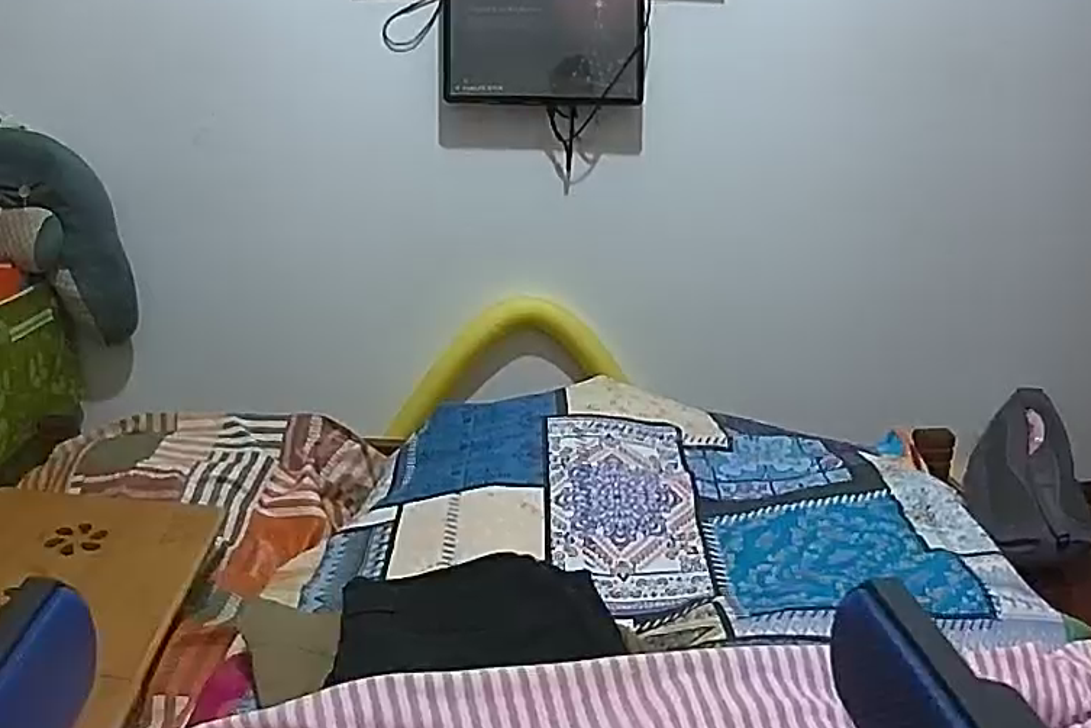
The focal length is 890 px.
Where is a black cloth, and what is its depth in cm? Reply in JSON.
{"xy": [487, 614], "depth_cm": 71.7}
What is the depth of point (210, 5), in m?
1.735
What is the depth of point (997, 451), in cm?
174.5
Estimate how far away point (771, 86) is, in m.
1.719
